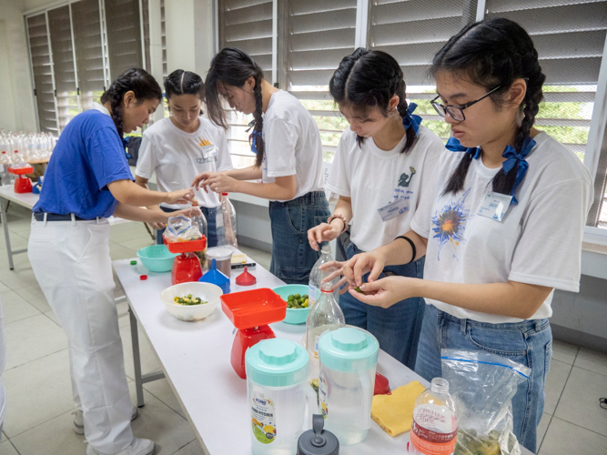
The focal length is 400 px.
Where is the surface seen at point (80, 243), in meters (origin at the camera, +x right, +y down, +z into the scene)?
(-0.89, 0.06, 1.60)

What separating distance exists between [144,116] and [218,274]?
2.61 ft

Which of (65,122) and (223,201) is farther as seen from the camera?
(65,122)

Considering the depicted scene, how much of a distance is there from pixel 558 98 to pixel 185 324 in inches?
103

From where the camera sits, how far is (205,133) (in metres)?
2.51

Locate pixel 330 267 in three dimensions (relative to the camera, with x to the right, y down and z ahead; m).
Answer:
(0.08, 0.12, 1.18)

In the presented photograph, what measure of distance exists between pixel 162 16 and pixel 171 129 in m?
3.03

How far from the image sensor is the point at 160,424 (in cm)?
201

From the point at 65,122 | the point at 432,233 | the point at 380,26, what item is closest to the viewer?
the point at 432,233

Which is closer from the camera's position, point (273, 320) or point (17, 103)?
point (273, 320)

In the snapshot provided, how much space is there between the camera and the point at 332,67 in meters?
3.57

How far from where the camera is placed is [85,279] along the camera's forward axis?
62.8 inches

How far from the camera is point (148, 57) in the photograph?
501cm

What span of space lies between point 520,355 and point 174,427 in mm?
1677

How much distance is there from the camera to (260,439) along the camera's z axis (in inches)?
32.7

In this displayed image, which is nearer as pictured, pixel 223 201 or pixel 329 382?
pixel 329 382

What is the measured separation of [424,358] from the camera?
1.23m

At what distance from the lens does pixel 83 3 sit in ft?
19.0

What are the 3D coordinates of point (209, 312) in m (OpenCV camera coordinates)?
(-0.34, 0.31, 1.47)

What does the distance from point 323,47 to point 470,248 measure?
10.1 feet

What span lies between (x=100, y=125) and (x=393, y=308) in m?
1.30

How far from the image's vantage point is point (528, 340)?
1004 mm

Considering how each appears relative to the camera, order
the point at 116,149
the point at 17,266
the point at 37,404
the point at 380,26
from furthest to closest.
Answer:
the point at 17,266 > the point at 380,26 > the point at 37,404 > the point at 116,149
